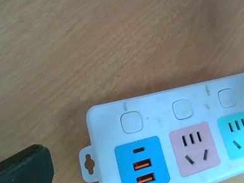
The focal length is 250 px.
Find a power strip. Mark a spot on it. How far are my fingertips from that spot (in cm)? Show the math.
Where the fingertips would meet: at (161, 160), depth ≈ 9.5 cm
Power strip: at (203, 112), depth ≈ 20.1 cm
Ahead = object depth - fingertip depth = 20.1 - 9.5 = 10.6 cm
Right of the fingertips ≈ 3.5 cm
Down from the fingertips ≈ -0.1 cm
Straight-line distance = √(ahead² + right² + down²) = √(10.6² + 3.5² + (-0.1)²) = 11.2 cm
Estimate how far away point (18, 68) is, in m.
0.210
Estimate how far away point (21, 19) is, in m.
0.226
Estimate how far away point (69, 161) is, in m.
0.195
